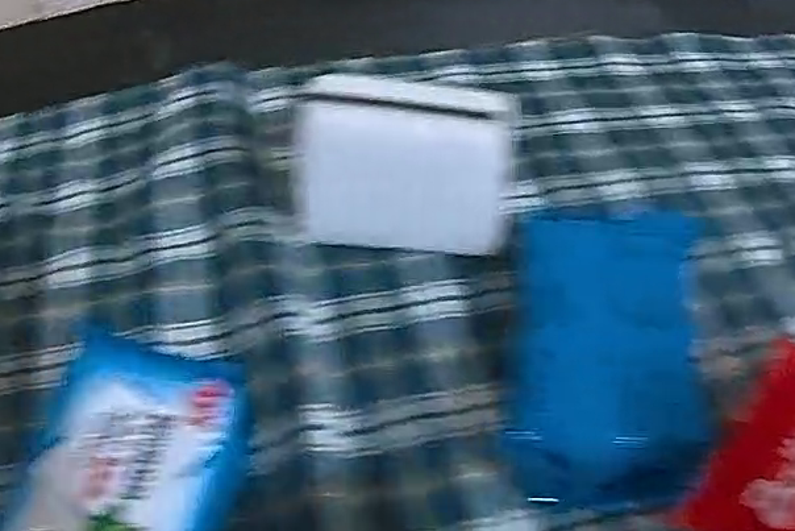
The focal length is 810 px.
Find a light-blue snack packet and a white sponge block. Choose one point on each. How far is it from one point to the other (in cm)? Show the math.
Light-blue snack packet: pixel (128, 525), depth: about 17.0 cm
White sponge block: pixel (404, 175), depth: about 23.1 cm
Offset in the image plane: about 10.8 cm
Depth offset = 23.1 - 17.0 = 6.1 cm
Straight-line distance = sqrt(offset in the image plane^2 + depth offset^2) = sqrt(10.8^2 + 6.1^2) = 12.4 cm
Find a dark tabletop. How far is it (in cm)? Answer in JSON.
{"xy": [128, 24], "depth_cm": 35.4}
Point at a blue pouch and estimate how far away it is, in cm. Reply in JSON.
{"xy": [608, 366], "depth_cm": 19.5}
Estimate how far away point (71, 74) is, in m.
0.33
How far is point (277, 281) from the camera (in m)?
0.24
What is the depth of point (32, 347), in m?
0.23
